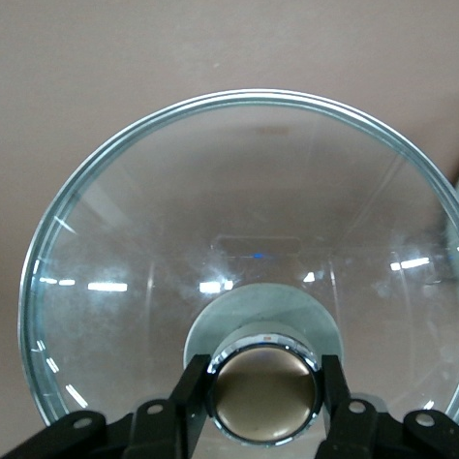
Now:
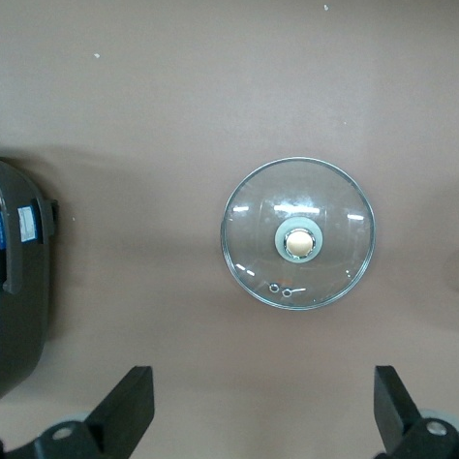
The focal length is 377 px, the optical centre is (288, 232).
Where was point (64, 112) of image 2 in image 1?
out of view
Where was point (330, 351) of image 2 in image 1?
hidden
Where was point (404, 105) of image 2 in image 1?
[309, 20]
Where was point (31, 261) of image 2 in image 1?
out of view
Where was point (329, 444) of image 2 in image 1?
out of view
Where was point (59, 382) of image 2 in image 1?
out of view
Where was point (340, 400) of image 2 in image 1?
hidden
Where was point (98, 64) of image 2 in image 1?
out of view
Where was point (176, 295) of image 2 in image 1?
hidden
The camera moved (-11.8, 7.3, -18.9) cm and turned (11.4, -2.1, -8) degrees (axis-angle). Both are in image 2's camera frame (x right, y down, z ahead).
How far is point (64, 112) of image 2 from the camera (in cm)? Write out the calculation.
In image 1: out of view, so can't triangulate
Estimated depth ~ 54.8 cm
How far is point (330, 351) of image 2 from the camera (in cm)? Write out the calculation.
In image 1: hidden, so can't triangulate
Estimated depth ~ 61.6 cm
